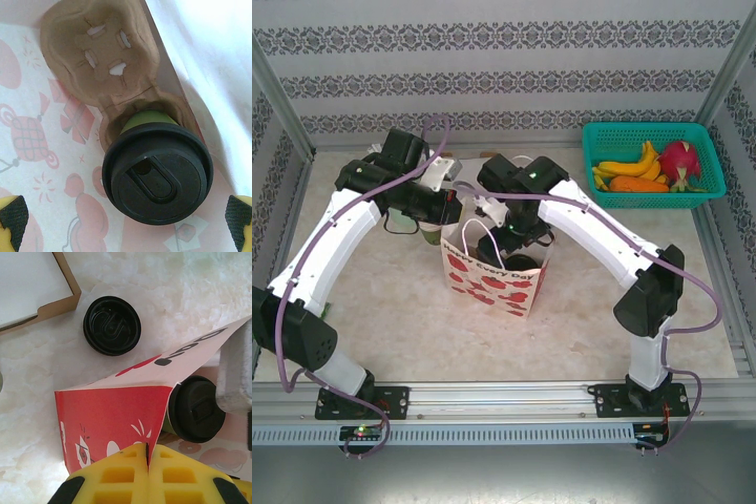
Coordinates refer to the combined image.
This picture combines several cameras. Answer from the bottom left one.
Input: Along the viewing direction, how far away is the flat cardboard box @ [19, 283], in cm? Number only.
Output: 26.9
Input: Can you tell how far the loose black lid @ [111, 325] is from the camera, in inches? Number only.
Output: 13.0
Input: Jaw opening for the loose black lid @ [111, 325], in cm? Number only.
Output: 9.2
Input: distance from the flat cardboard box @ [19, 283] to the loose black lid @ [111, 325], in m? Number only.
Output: 0.134
